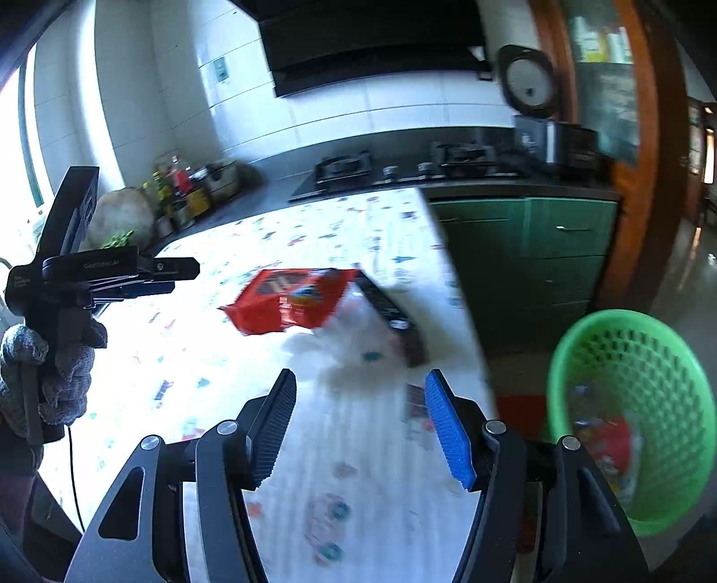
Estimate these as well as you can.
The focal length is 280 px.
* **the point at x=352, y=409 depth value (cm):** 21
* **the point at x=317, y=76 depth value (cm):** 82
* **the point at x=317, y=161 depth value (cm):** 110
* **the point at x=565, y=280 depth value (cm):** 78
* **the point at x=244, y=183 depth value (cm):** 116
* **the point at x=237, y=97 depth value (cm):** 90
